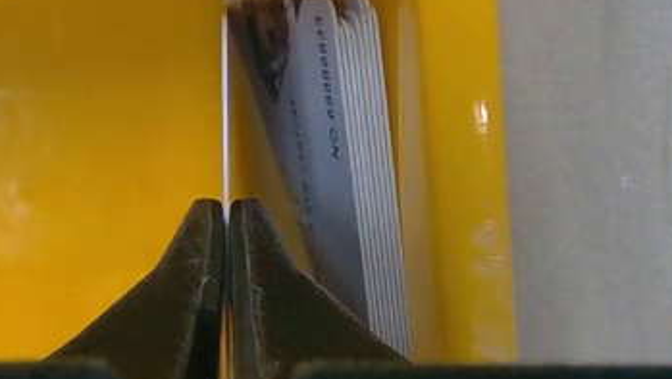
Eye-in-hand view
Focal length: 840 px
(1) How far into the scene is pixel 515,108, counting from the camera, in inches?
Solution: The camera sees pixel 515,108 at a depth of 7.8 inches.
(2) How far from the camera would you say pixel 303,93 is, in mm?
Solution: Measured from the camera, pixel 303,93 is 144 millimeters away.
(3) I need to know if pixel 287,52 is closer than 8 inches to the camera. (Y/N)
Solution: Y
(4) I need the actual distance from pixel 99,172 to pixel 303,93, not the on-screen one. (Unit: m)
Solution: A string stretched from pixel 99,172 to pixel 303,93 would measure 0.069 meters.
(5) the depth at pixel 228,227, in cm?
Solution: Seen from the camera, pixel 228,227 lies at a depth of 12.8 centimeters.
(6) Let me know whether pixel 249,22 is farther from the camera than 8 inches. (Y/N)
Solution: N
